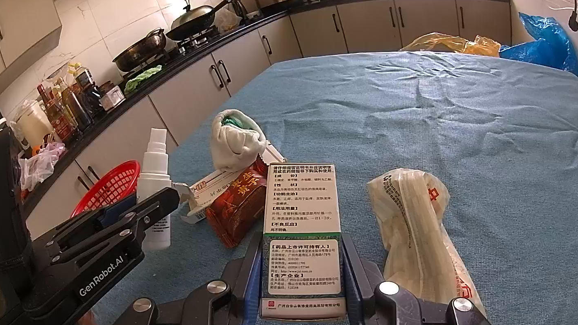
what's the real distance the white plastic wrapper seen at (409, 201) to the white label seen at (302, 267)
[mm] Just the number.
80
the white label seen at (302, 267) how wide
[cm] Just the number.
2.9
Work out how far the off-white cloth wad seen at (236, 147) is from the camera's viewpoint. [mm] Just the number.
228
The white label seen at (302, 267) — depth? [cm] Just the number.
9.8
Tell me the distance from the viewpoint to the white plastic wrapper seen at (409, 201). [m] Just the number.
0.139
